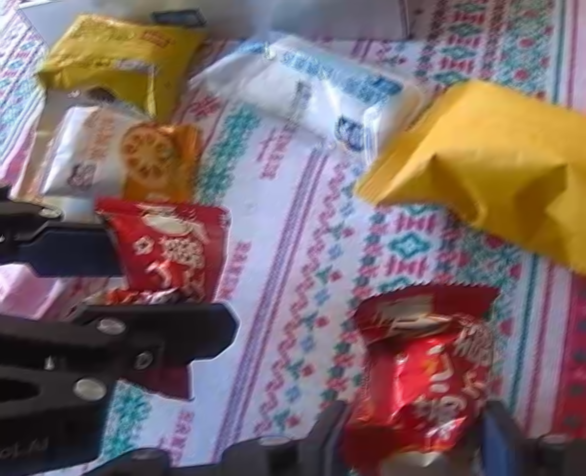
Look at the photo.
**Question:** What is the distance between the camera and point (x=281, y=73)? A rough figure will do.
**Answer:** Its depth is about 25 cm.

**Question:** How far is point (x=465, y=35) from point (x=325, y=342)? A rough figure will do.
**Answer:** Around 17 cm.

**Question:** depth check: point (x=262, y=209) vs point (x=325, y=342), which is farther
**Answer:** My answer is point (x=262, y=209).

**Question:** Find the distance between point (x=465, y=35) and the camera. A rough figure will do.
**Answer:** Maybe 27 cm.

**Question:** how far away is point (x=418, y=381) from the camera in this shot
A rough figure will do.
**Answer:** 13 cm or so.

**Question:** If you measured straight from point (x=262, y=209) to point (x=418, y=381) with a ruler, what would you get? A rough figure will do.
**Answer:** Around 13 cm, point to point.

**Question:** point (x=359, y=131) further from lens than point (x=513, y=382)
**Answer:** Yes.

